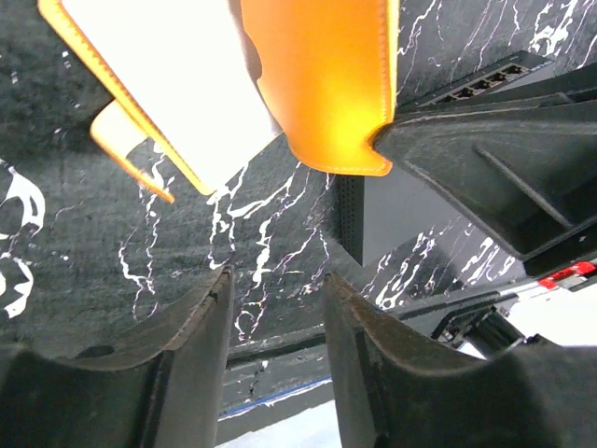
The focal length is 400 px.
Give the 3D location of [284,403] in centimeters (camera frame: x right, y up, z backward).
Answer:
(-1.5, -19.1, -42.6)

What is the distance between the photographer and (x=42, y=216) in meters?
0.168

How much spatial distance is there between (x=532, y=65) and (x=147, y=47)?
0.244m

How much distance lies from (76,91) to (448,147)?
14.3 centimetres

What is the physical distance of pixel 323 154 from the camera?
17.3 centimetres

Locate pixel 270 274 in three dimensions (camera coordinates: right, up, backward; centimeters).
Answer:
(-2.0, -3.5, -28.1)

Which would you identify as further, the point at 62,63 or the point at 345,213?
the point at 345,213

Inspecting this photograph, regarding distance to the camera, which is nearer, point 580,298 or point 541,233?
point 541,233

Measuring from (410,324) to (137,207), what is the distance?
390mm

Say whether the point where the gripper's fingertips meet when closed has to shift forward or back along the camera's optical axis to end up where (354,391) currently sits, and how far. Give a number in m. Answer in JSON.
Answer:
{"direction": "back", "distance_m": 0.067}

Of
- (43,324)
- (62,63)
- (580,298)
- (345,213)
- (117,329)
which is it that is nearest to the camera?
(62,63)

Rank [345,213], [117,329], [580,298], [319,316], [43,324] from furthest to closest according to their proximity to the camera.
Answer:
1. [580,298]
2. [319,316]
3. [345,213]
4. [117,329]
5. [43,324]

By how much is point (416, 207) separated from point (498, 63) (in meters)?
0.111

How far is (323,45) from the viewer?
137 mm

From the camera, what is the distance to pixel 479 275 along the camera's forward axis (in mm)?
522

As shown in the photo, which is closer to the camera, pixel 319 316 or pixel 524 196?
pixel 524 196

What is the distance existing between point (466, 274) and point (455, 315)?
0.081 meters

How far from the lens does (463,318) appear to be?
56.8cm

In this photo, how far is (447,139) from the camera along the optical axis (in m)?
0.154

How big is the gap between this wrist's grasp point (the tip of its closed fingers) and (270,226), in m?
0.104

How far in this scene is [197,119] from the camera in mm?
175

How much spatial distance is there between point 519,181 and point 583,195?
25 mm

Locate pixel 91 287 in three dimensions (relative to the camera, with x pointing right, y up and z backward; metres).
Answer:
(-0.108, -0.033, -0.204)

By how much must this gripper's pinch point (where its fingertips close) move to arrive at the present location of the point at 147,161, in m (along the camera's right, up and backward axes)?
(-0.060, 0.047, -0.032)

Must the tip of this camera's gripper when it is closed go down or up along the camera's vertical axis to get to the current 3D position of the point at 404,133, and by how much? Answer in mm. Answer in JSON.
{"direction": "up", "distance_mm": 53}

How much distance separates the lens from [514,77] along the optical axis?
0.262m

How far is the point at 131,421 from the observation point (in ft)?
0.175
